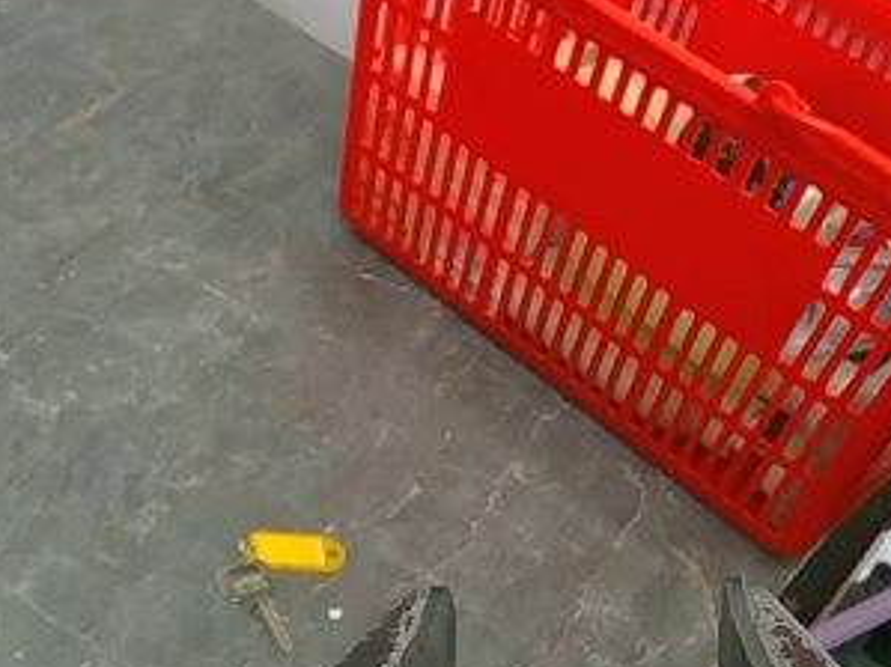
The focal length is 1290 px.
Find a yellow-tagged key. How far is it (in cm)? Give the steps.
Position in the image: (305, 552)
Edges: (242, 546), (343, 556)
Size in the image = √((343 − 242)² + (556 − 546)²) = 101 px
True size ≈ 4.7 cm
Depth = focal length × true size / size in the image = 1290 × 4.7 / 101 = 60.0 cm
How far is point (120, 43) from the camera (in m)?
0.93
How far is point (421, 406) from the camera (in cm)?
73.6
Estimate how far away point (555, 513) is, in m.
0.71
